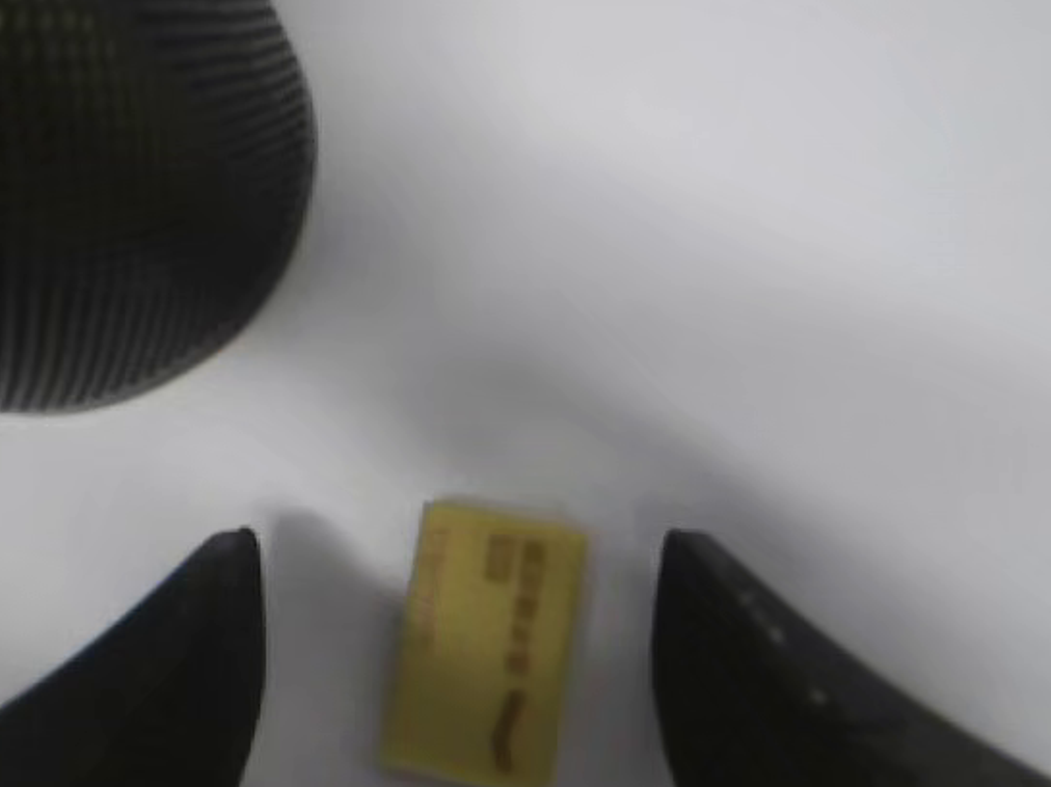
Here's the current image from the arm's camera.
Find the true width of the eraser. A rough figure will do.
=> about 2 cm
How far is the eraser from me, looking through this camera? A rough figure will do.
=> about 12 cm
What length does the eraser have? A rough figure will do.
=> about 3 cm
